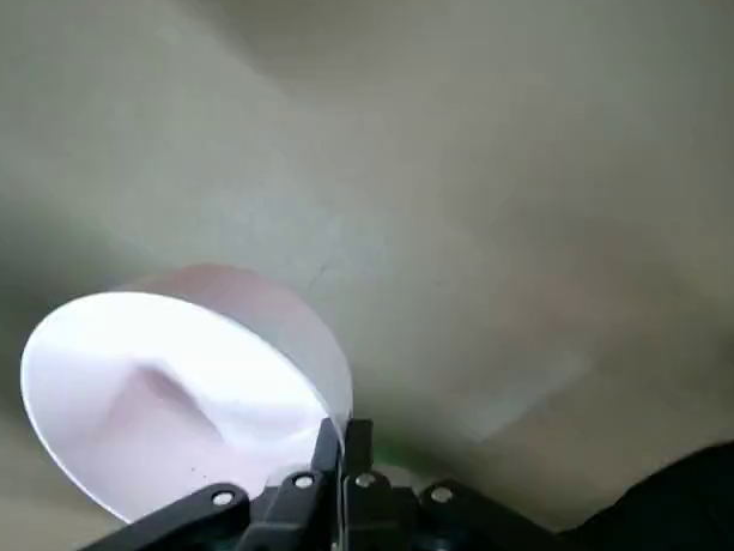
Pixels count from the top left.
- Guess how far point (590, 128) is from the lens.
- 13.2 in
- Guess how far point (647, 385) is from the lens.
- 21.0 in
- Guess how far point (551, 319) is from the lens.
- 17.8 in
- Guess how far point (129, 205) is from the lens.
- 13.5 in
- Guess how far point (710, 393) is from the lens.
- 21.9 in
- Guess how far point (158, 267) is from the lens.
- 14.8 in
